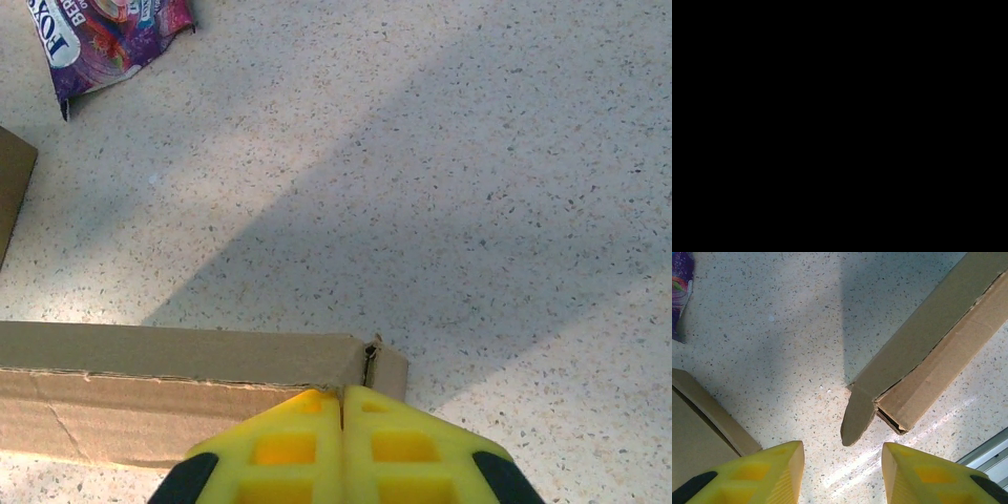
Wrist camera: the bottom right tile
- Estimate the sideways and vertical offset of the paper box at (934, 352) from the gripper's line of sight.
(a) right by 2.6 inches / up by 0.9 inches
(b) left by 2.6 inches / up by 0.9 inches
(c) right by 2.6 inches / down by 0.9 inches
(d) left by 2.6 inches / down by 0.9 inches
- (a) right by 2.6 inches / up by 0.9 inches
- Is 6 inches more than the distance from the fingertips to the flat cardboard at (693, 431)?
(a) No
(b) Yes
- (a) No
- Would the hand remain short of the paper box at (934, 352) following a 6.9 inches forward move along its axis?
(a) Yes
(b) No
- (b) No
